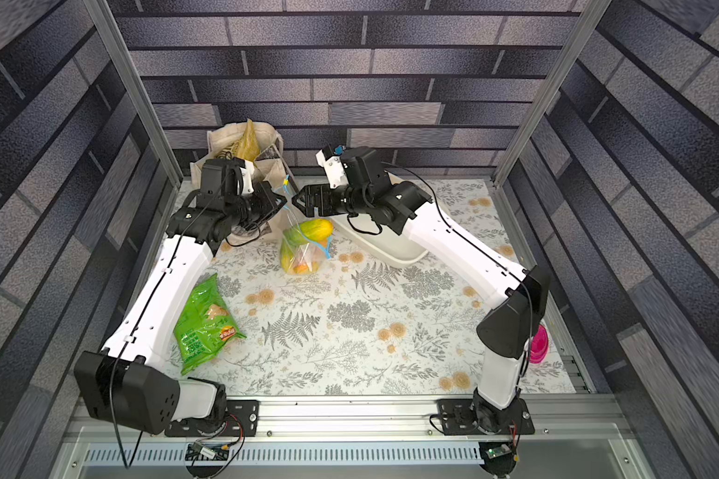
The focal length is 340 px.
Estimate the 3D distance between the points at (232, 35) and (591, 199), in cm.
100.9
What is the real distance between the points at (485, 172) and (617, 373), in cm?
71.5
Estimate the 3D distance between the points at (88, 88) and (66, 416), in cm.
74.7
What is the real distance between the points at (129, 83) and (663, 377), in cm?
143.2
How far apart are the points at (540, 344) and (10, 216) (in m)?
1.099
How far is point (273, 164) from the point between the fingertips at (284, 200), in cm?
14.0
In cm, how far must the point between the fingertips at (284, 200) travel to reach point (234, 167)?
20.1
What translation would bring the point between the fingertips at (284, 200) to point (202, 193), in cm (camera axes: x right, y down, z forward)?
-11.7, -0.7, -19.5
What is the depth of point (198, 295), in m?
0.886
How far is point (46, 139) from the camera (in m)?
0.675
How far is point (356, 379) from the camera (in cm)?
80.9
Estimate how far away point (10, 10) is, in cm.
59.4
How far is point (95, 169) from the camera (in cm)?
82.5
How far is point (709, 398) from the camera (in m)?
0.591
